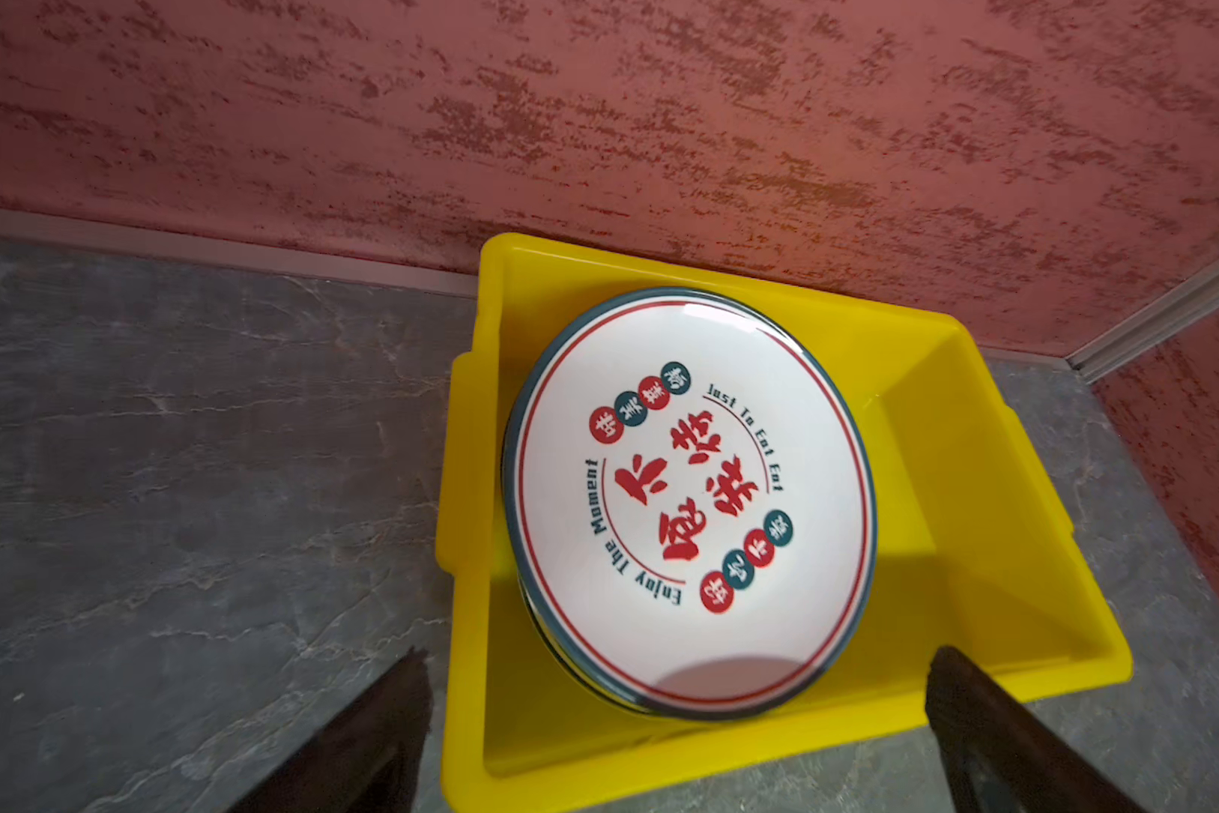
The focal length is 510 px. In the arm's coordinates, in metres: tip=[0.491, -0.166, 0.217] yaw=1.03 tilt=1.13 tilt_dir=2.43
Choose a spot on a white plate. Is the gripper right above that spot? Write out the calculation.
White plate: at (692, 491)
Going straight down, the gripper lands at: (528, 752)
Gap right in the picture ≈ 0.058 m
Gap up in the picture ≈ 0.104 m
Picture right, in the arm's axes = (cos(yaw), sin(yaw)) = (cos(1.03), sin(1.03)) = (0.515, 0.857)
Picture up, in the arm's axes = (-sin(yaw), cos(yaw)) = (-0.857, 0.515)
Move = gap right × picture right + gap up × picture up = 0.058 × (0.515, 0.857) + 0.104 × (-0.857, 0.515) = (-0.059, 0.103) m
Goal = tip + move = (0.491, -0.166) + (-0.059, 0.103) = (0.432, -0.063) m
Length of the move = √((-0.059)² + 0.103²) = 0.119 m
Lined up (within 0.02 m)? 0.119 ≥ 0.02, so no
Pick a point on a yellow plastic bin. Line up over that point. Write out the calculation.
Yellow plastic bin: at (987, 585)
Going straight down, the gripper lands at: (528, 752)
Gap right in the picture ≈ 0.300 m
Gap up in the picture ≈ 0.094 m
Picture right, in the arm's axes = (cos(yaw), sin(yaw)) = (cos(1.03), sin(1.03)) = (0.515, 0.857)
Picture up, in the arm's axes = (-sin(yaw), cos(yaw)) = (-0.857, 0.515)
Move = gap right × picture right + gap up × picture up = 0.300 × (0.515, 0.857) + 0.094 × (-0.857, 0.515) = (0.074, 0.306) m
Goal = tip + move = (0.491, -0.166) + (0.074, 0.306) = (0.565, 0.140) m
Length of the move = √(0.074² + 0.306²) = 0.315 m
Lined up already (within 0.02 m)? 0.315 ≥ 0.02, so no
